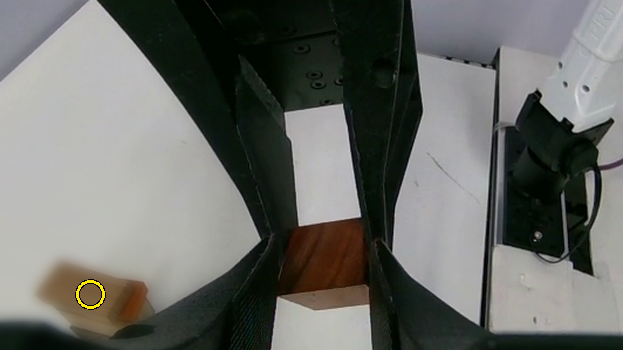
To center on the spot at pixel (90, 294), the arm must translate left.
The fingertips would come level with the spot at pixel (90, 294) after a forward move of 2.8 inches.
